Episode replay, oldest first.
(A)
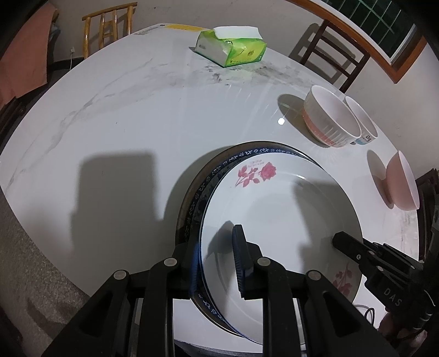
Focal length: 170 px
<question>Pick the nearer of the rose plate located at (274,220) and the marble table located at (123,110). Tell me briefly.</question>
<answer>Going with the rose plate.</answer>
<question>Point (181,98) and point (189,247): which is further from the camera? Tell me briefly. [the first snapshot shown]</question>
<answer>Point (181,98) is deeper.</answer>
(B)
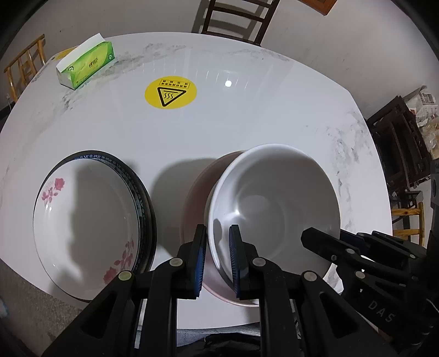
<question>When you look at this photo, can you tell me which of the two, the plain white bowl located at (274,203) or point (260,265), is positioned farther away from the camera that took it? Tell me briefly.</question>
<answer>The plain white bowl located at (274,203), it's more distant.</answer>
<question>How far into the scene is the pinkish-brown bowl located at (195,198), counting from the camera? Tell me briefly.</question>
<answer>Approximately 132 mm.</answer>
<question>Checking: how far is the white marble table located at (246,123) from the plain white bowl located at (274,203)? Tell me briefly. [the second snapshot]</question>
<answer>It's about 175 mm.</answer>
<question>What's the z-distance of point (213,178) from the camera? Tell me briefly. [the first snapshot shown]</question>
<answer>About 132 mm from the camera.</answer>
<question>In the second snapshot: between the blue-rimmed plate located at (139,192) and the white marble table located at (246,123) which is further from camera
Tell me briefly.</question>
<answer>The white marble table, it's more distant.</answer>
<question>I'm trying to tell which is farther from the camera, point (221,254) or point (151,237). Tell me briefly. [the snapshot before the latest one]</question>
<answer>I think point (151,237).</answer>
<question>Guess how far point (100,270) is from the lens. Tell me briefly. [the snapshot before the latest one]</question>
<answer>The depth is 115 mm.</answer>
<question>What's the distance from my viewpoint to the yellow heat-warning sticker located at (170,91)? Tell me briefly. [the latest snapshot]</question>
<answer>267 mm, roughly.</answer>
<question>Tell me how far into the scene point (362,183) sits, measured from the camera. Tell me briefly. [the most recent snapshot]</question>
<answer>It's 322 mm away.</answer>
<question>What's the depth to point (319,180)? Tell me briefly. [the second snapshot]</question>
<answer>Roughly 126 mm from the viewpoint.</answer>
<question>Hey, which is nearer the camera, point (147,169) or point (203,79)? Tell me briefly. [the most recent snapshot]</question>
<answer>That's point (147,169).</answer>
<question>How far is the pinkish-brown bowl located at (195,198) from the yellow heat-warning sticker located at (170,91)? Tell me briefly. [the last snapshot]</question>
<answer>It's about 238 mm.</answer>
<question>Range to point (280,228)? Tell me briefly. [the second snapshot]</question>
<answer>About 158 mm.</answer>
